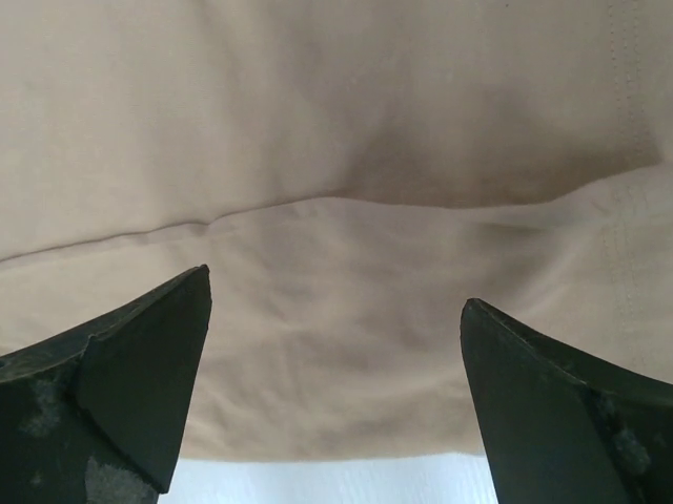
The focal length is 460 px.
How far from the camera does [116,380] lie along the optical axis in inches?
3.54

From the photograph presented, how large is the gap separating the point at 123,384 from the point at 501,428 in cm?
8.8

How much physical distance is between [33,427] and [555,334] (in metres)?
0.169

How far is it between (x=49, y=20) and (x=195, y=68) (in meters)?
0.075

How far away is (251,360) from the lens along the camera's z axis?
8.67 inches

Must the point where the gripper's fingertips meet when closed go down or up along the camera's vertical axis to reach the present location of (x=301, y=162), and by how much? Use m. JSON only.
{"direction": "up", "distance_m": 0.054}

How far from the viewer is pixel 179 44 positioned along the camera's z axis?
18.6cm

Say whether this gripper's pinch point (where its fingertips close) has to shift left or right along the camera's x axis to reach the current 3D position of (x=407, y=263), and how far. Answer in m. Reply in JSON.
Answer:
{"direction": "right", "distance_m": 0.031}

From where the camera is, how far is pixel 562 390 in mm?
82

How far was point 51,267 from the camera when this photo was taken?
0.241 meters

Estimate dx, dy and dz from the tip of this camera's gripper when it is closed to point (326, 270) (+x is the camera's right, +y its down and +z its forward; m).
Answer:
(-0.002, -0.010, 0.046)

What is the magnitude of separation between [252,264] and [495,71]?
124 mm

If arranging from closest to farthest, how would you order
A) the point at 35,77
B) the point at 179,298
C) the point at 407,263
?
the point at 179,298, the point at 407,263, the point at 35,77

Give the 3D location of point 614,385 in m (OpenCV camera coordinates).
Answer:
(0.046, 0.022, 0.075)

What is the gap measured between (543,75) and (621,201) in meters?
0.051

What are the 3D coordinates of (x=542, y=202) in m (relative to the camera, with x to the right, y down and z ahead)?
(0.074, -0.018, 0.163)

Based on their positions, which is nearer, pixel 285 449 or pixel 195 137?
pixel 195 137

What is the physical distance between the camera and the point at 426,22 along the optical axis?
15.8 centimetres

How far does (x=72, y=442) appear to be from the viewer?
0.075 m

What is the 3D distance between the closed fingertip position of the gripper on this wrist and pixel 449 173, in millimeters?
67

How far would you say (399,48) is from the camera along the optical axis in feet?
0.533

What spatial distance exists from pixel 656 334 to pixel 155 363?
17.0cm

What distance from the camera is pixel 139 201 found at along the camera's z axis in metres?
0.213

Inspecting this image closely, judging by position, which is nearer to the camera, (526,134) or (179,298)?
(179,298)

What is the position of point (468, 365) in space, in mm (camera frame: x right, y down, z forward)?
(41, 35, 139)

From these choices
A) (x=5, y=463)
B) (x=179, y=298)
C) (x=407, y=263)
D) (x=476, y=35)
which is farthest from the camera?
(x=407, y=263)

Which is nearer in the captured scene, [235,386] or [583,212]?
[583,212]
